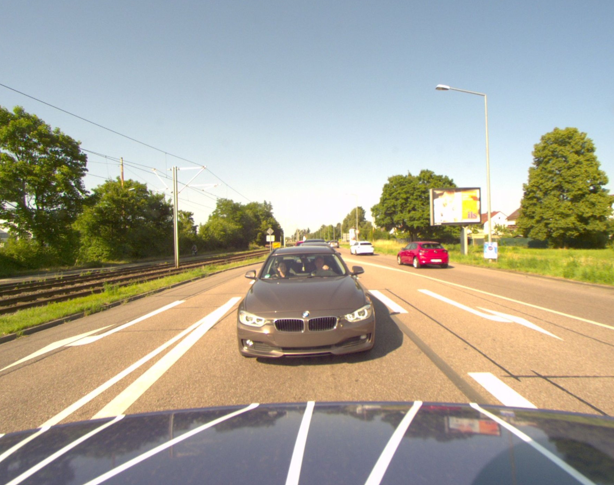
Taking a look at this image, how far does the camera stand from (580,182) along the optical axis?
1357 inches

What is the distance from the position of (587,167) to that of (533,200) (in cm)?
610

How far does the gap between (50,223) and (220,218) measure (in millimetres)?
50316

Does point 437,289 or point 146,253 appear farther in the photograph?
point 146,253

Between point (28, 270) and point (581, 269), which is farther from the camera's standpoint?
point (28, 270)

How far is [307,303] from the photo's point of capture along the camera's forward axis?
402 cm

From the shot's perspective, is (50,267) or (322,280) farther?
(50,267)

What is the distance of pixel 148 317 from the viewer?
776cm

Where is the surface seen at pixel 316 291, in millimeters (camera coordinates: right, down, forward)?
(141, 718, 4596)

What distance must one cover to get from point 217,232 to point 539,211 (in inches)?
1983

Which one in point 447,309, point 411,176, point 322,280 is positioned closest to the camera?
point 322,280

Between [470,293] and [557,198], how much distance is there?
124 ft

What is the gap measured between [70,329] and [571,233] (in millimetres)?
45945

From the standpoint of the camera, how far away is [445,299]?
28.2 feet

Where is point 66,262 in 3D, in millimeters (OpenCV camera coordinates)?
(-19353, 1630, 25858)

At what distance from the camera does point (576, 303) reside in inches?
315

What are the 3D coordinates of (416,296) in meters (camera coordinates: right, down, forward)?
(3.17, 1.57, 9.08)

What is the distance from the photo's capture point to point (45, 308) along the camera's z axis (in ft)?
32.2

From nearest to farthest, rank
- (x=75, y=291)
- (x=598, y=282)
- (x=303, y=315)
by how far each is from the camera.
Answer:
(x=303, y=315) < (x=598, y=282) < (x=75, y=291)

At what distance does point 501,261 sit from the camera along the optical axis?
55.4 feet

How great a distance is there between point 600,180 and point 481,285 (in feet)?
125

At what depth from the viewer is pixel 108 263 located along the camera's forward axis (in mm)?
30103

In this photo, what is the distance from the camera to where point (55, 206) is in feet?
85.7
